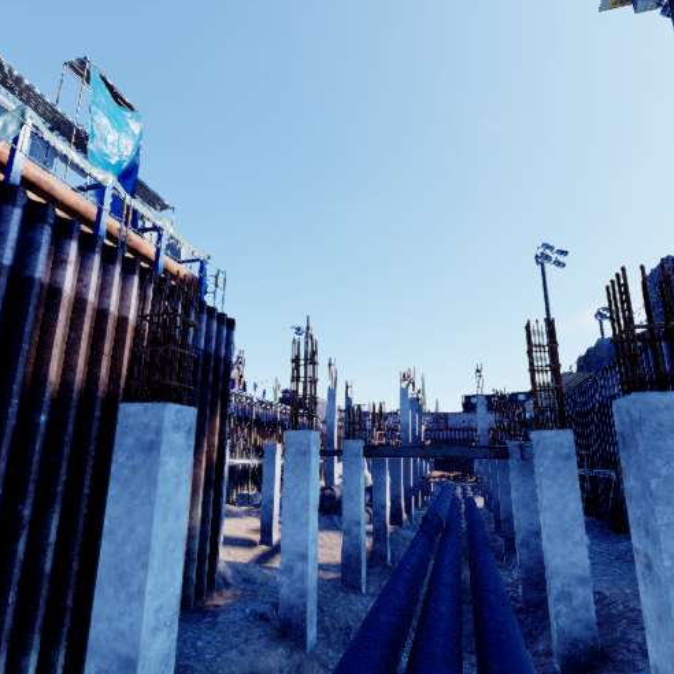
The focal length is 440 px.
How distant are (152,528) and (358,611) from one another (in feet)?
30.5

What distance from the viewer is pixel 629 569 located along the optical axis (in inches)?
489

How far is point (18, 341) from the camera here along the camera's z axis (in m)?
6.12

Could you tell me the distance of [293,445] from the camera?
935 cm

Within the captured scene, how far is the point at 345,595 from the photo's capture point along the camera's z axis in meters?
12.0

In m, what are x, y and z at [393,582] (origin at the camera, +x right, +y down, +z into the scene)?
(1.06, 4.63, 8.20)

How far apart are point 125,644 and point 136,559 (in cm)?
75

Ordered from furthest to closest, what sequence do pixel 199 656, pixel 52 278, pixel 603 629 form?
1. pixel 603 629
2. pixel 199 656
3. pixel 52 278

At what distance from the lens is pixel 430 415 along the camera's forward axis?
2336 inches

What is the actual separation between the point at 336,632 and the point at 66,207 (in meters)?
11.1

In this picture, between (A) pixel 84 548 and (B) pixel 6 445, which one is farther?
(A) pixel 84 548

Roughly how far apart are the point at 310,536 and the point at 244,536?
39.8 feet

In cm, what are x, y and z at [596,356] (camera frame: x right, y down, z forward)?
(1218, 96, 2098)

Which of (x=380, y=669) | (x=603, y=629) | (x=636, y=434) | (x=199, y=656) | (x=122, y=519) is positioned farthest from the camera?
(x=603, y=629)

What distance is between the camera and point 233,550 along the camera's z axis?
18.1 meters

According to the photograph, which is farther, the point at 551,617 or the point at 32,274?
the point at 551,617

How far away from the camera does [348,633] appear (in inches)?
423

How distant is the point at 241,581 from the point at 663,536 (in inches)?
431

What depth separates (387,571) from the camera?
16385mm

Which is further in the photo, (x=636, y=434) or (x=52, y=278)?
(x=52, y=278)

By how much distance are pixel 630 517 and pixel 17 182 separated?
9.24 metres

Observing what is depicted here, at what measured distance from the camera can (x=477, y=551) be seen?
11294mm

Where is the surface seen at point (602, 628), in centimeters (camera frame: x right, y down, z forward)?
(517, 571, 864)
